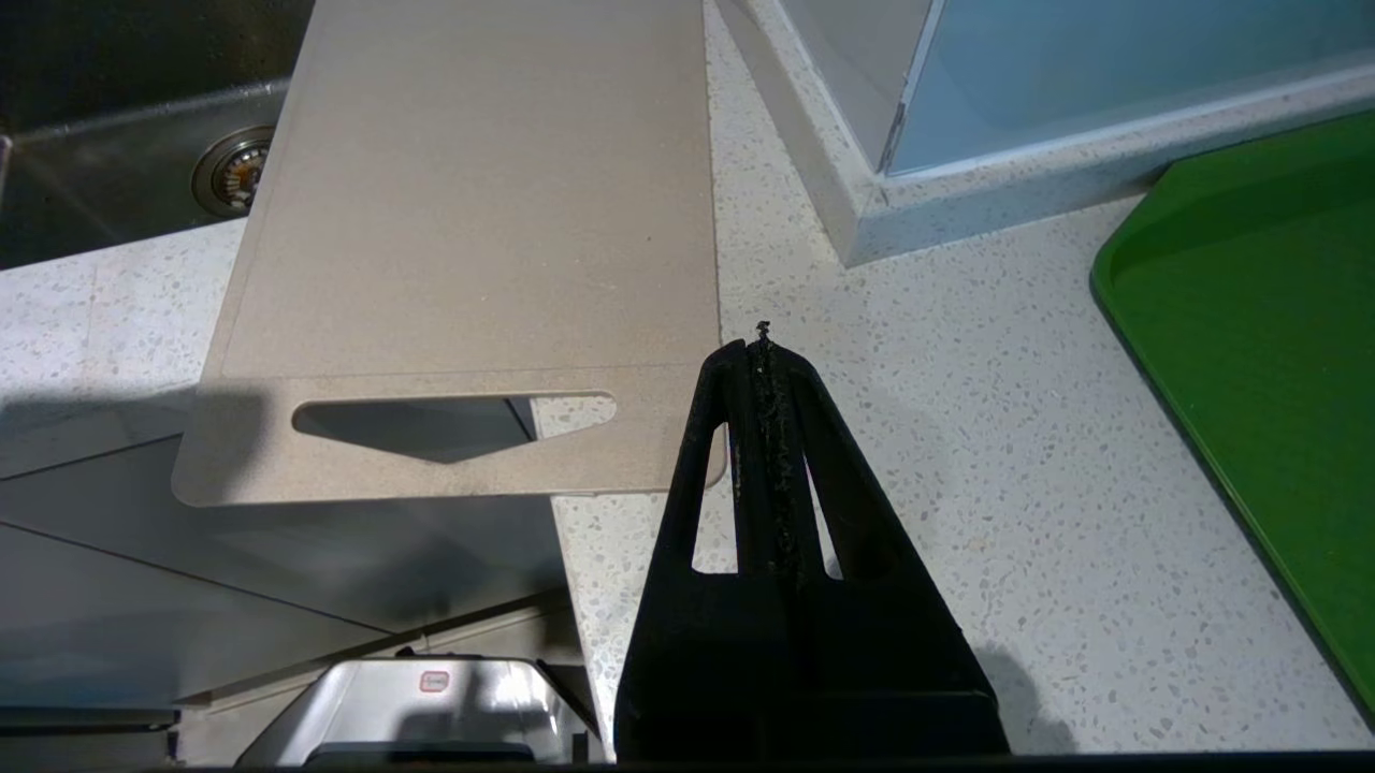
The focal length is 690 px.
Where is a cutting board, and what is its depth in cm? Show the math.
Location: (473, 214)
Edges: (237, 253), (715, 253)
Apparent size = 715 - 237 = 478 px
Actual size: about 26.4 cm
Distance = focal length * actual size / apparent size = 690 * 26.4 / 478 = 38.1 cm
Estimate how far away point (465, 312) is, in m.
0.360
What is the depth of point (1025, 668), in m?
0.285
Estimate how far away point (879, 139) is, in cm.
32.4
